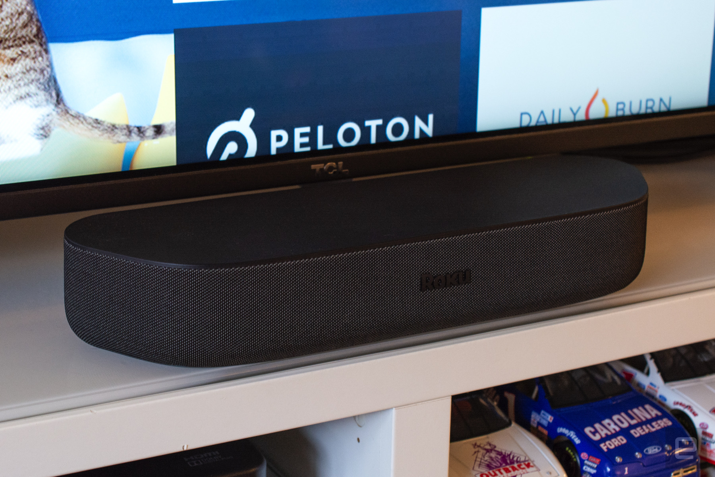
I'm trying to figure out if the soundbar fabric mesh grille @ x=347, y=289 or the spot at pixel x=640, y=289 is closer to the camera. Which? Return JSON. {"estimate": "soundbar fabric mesh grille @ x=347, y=289"}
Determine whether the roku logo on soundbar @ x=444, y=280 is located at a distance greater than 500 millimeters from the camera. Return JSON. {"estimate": true}
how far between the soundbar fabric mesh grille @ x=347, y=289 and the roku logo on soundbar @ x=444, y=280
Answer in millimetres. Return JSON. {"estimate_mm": 62}
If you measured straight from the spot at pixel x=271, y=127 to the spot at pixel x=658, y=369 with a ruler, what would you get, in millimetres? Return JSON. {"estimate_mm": 352}
